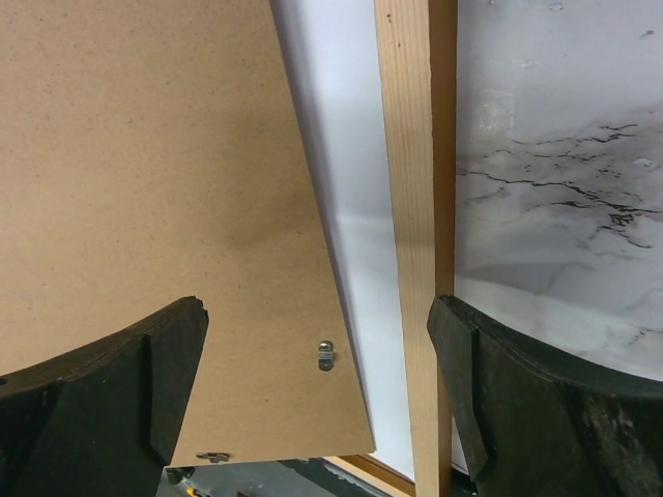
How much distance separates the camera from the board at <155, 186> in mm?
176

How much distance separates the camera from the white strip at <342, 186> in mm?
169

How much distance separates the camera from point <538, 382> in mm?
73

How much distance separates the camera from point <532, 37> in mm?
105

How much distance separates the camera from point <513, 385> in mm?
83

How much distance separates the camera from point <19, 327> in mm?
223

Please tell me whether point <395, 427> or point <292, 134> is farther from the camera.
point <395, 427>

